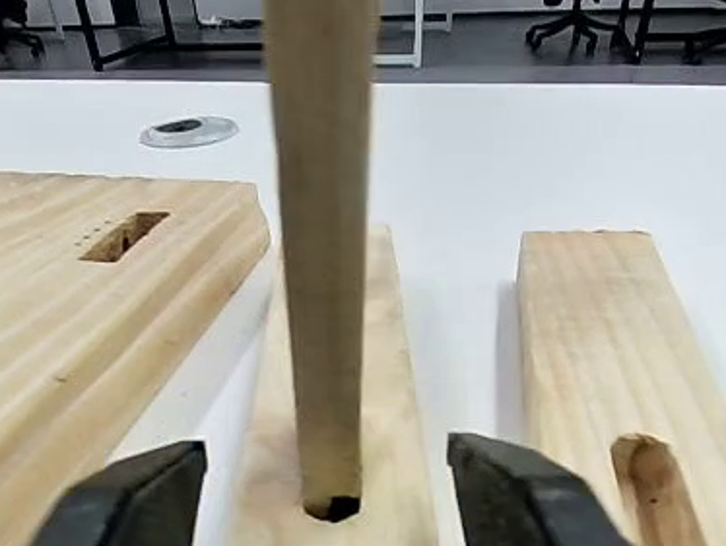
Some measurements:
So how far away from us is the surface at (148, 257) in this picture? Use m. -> 0.176m
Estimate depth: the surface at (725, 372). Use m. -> 0.162m
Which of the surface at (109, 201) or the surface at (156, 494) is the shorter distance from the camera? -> The surface at (156, 494)
